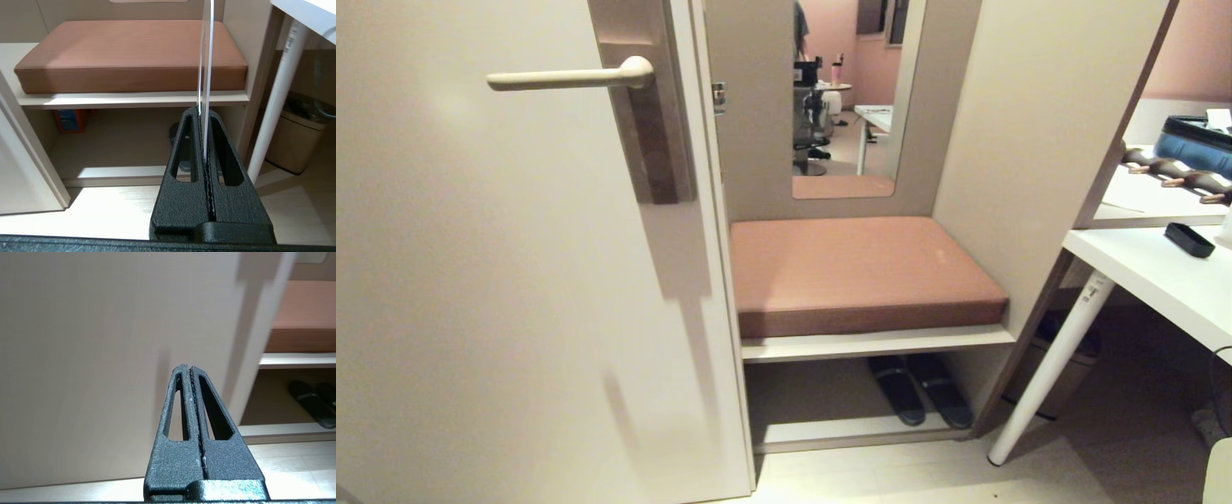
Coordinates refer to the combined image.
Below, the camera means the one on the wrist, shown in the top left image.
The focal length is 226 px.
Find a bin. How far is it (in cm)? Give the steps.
Pixel: (297, 139)
Endpoints: (284, 170), (311, 97)
Size in the image = sqrt((311 - 284)**2 + (170 - 97)**2) = 78 px
Real size ~ 33.9 cm
Depth = focal length * real size / size in the image = 226 * 33.9 / 78 = 98.2 cm
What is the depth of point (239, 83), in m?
0.710
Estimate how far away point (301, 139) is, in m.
0.887
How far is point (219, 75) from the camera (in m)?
0.689
